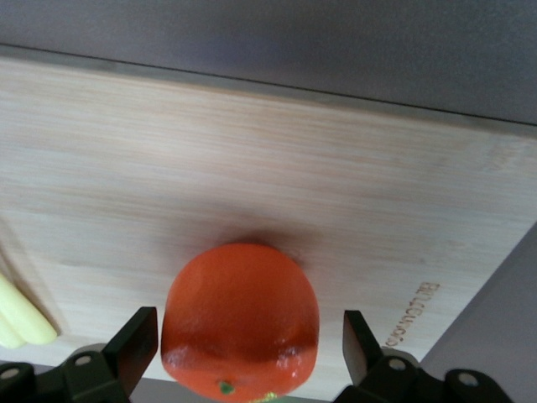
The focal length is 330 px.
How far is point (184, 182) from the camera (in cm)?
14.2
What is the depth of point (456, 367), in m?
0.244
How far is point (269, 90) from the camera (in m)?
0.123
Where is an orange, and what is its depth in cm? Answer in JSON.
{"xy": [241, 325], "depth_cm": 12.4}
